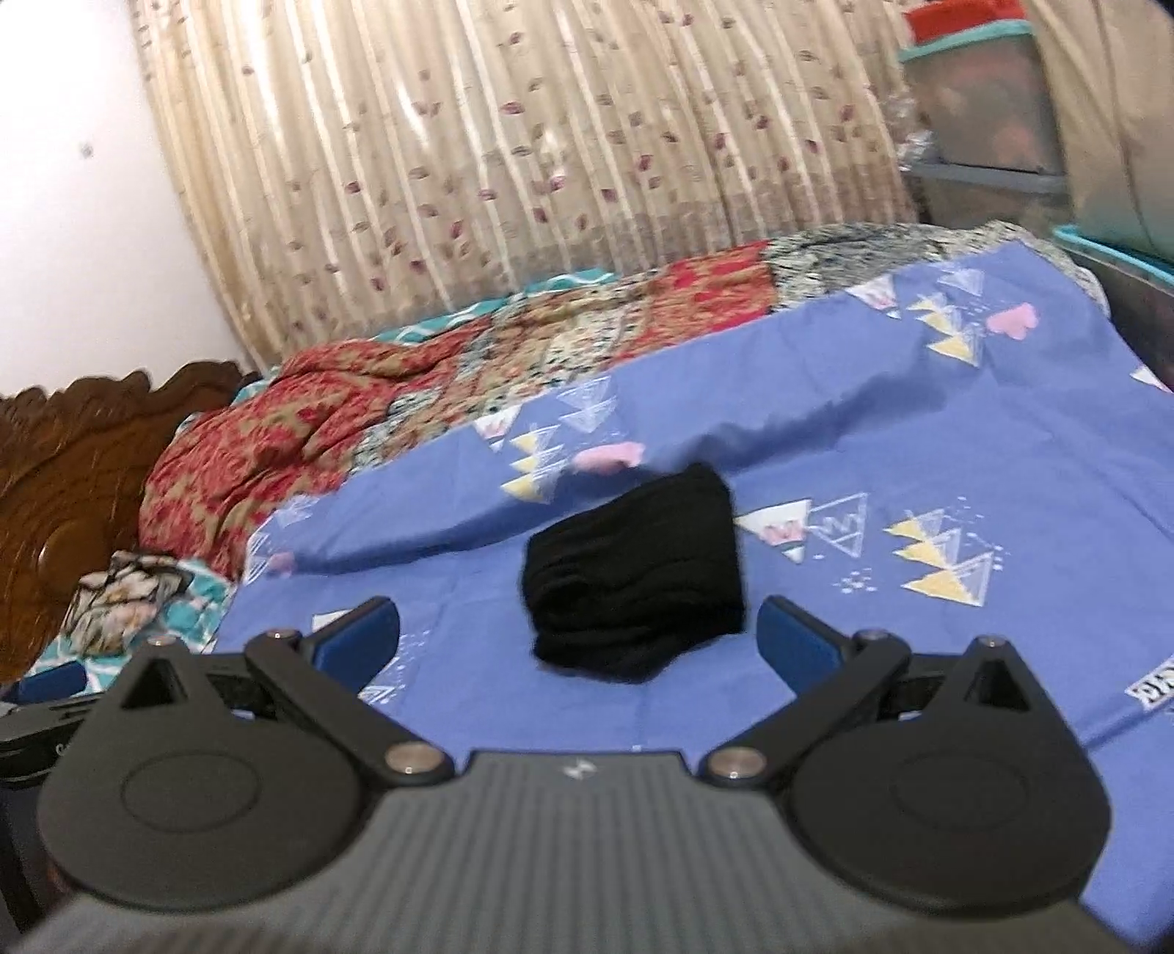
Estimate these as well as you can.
Tell me how wide the black pants is. 19.4 cm
Of the black pants and the blue patterned bedsheet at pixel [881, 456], which lies nearer to the camera? the black pants
